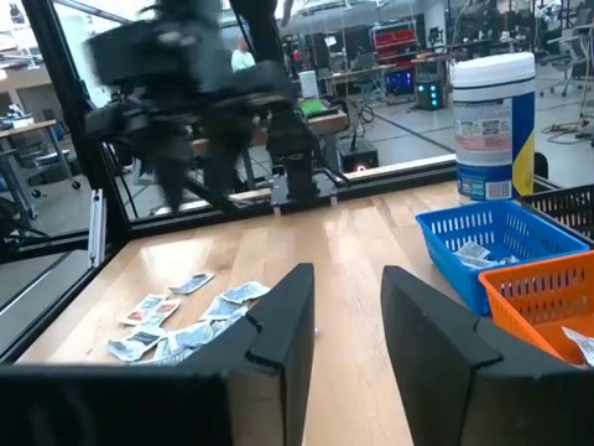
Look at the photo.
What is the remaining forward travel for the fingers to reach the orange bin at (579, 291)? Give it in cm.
roughly 22.4 cm

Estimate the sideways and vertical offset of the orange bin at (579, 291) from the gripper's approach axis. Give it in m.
0.234 m to the right and 0.130 m down

